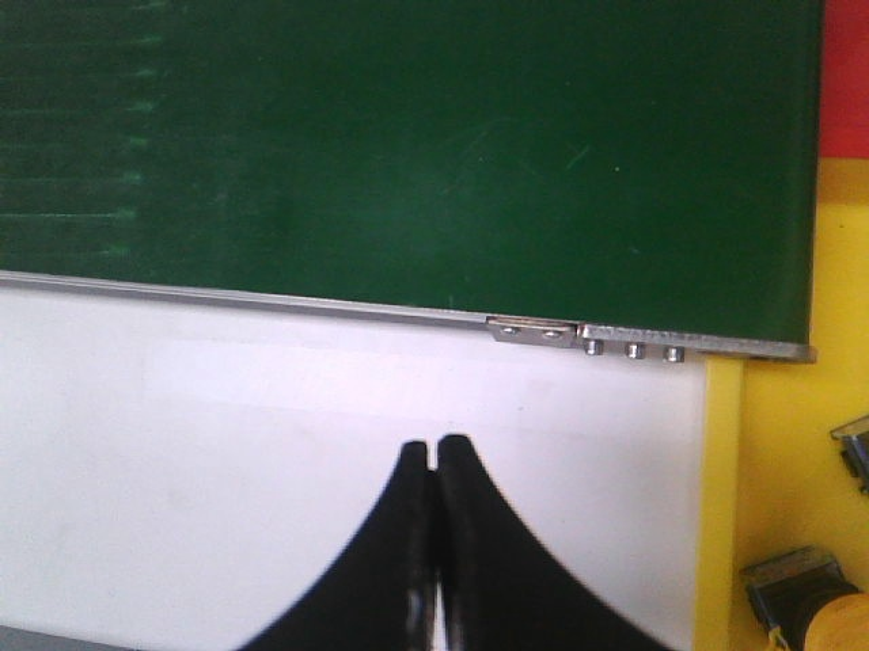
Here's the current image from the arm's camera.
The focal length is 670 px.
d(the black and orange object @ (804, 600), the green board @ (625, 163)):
17 cm
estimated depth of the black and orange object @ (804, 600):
24 cm
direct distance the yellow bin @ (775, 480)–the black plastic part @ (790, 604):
5 cm
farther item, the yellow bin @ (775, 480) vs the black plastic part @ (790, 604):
the yellow bin
